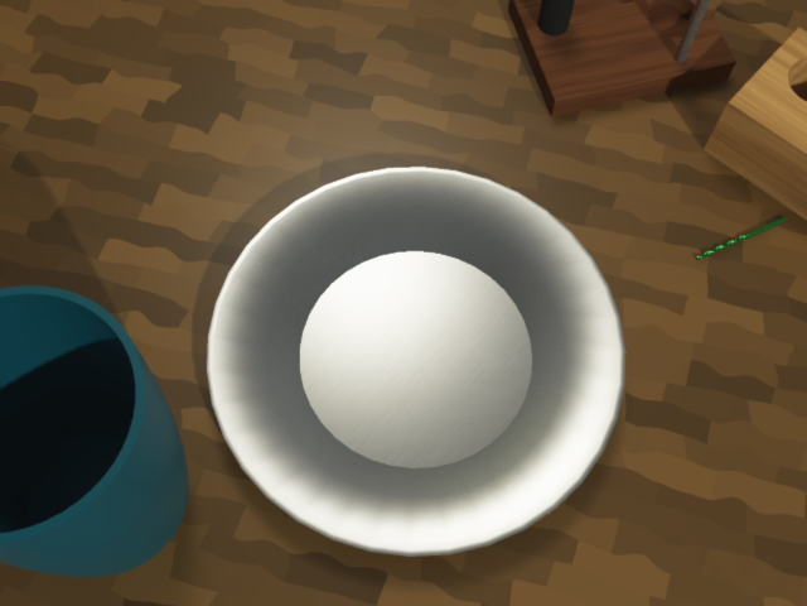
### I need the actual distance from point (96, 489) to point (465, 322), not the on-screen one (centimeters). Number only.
22.9

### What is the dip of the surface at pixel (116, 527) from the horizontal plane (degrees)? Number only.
88

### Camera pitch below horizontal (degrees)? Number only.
65

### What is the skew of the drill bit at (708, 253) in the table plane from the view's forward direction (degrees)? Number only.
63

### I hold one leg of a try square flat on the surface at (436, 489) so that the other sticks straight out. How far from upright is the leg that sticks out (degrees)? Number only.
20

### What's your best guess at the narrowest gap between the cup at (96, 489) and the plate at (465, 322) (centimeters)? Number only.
2.0

